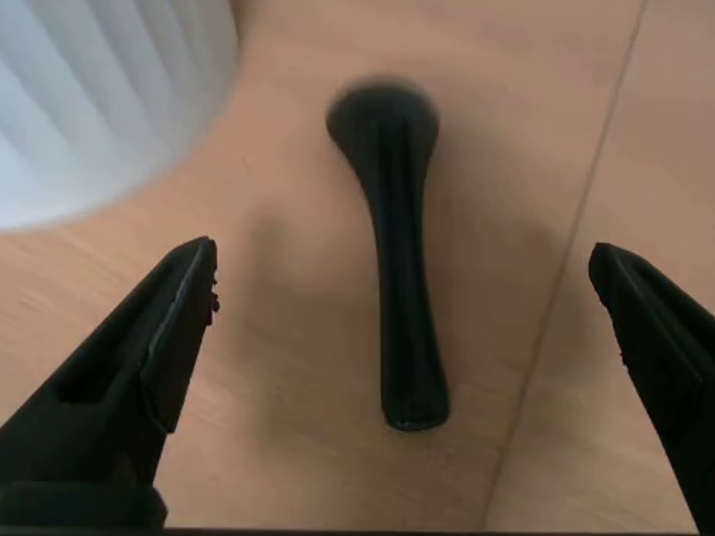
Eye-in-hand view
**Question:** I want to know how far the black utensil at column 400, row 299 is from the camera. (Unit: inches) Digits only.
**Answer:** 6.9

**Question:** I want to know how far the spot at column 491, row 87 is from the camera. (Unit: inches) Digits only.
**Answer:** 9.7

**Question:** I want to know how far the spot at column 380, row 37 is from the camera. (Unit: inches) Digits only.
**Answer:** 10.3

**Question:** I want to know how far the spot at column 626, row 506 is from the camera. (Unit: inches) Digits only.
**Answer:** 6.1

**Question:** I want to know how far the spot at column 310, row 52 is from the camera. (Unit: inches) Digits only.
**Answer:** 9.9

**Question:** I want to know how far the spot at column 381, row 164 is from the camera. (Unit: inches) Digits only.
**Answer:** 7.8

